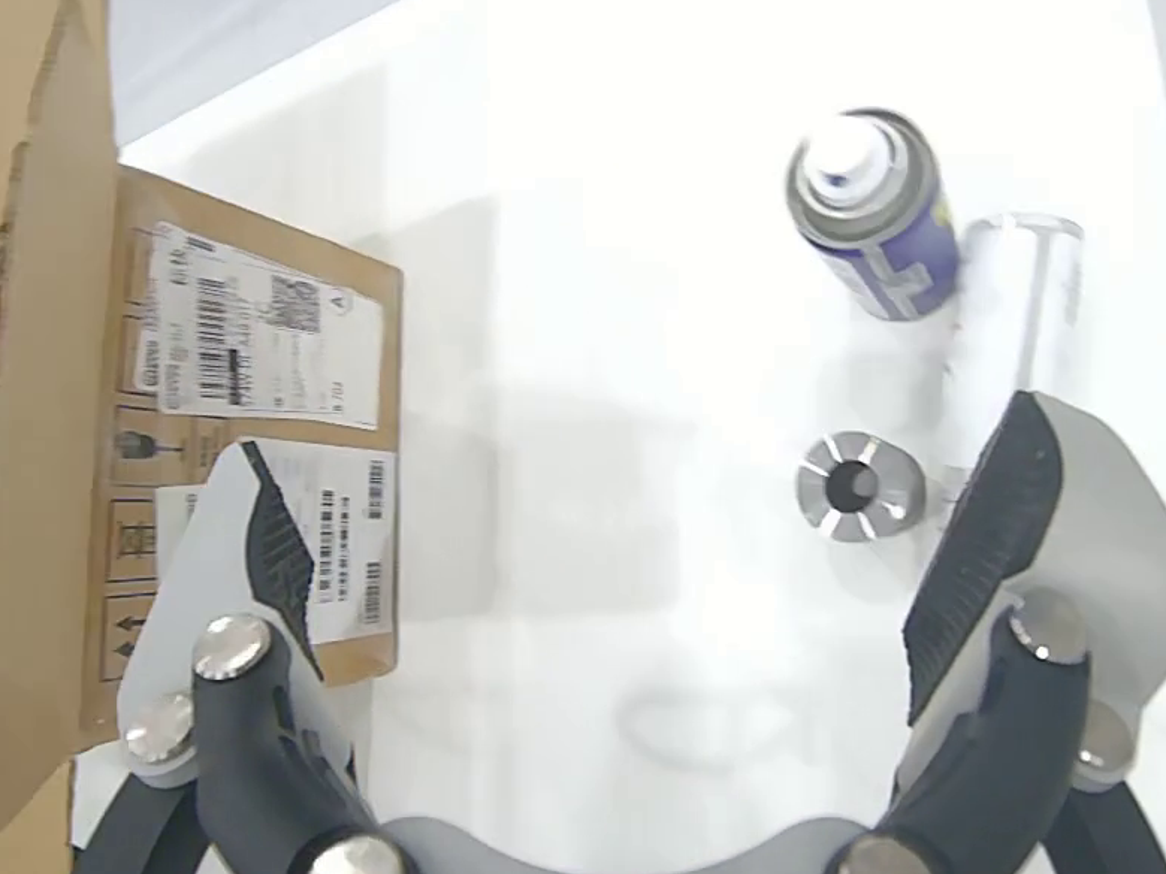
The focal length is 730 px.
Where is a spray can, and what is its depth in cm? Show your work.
Pixel: (879, 220)
Edge pixels: (801, 235), (945, 200)
Size in pixels = sqrt((945 - 801)**2 + (235 - 200)**2) = 148 px
True size ~ 4.4 cm
Depth = focal length * true size / size in pixels = 730 * 4.4 / 148 = 21.7 cm
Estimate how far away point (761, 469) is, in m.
0.310
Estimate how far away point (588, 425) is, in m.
0.354
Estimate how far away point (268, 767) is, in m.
0.066
